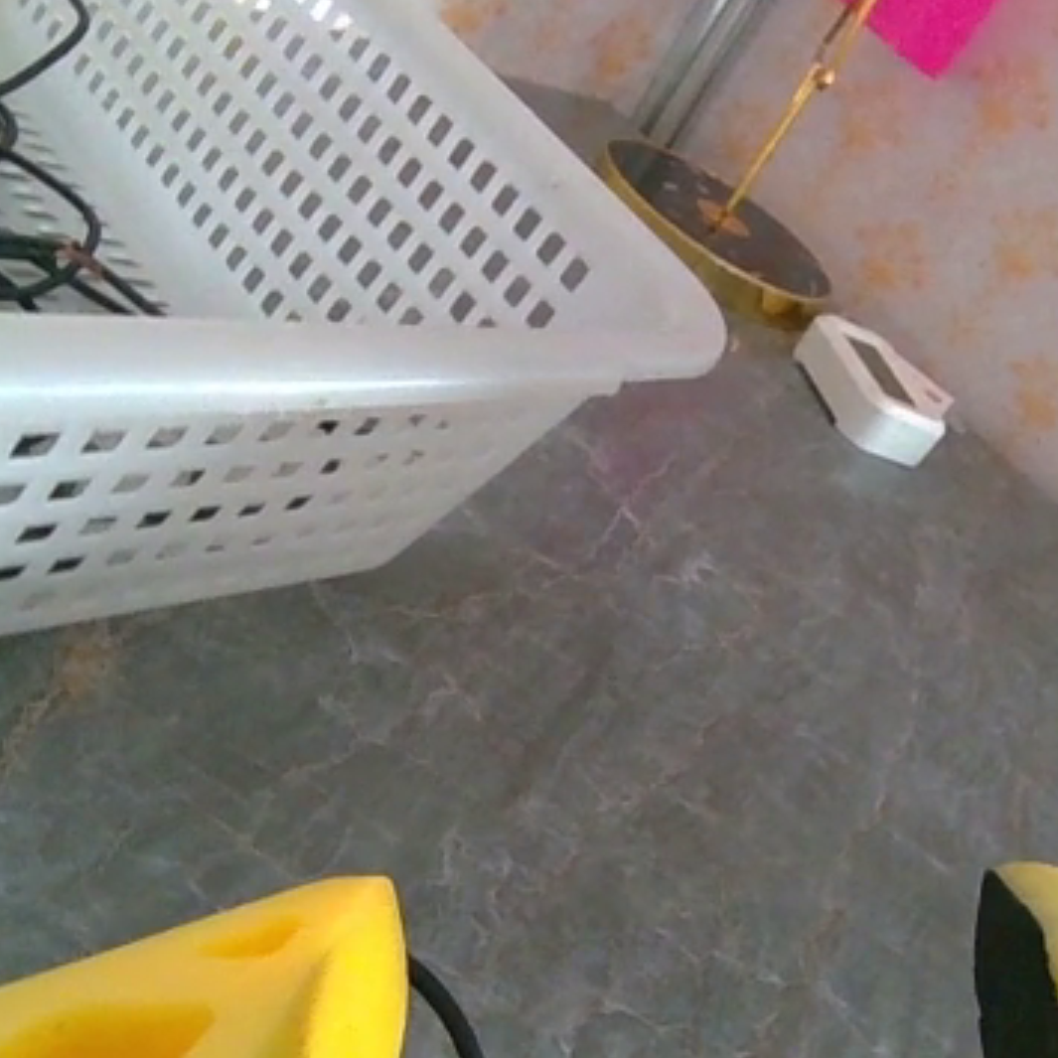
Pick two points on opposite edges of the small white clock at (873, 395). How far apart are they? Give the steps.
Real span ≈ 8.9 cm
Edge pixels: (804, 337), (934, 446)
Span in the image = √((934 − 804)² + (446 − 337)²) = 170 px
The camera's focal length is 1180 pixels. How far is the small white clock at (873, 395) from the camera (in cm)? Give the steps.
Depth = focal length × real span ÷ span in the image = 1180 × 8.9 ÷ 170 = 61.8 cm
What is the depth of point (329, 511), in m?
0.245
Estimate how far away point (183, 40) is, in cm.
36.2
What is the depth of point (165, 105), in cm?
36.1
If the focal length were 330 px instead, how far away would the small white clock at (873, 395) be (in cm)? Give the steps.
Depth = focal length × real span ÷ span in the image = 330 × 8.9 ÷ 170 = 17.3 cm
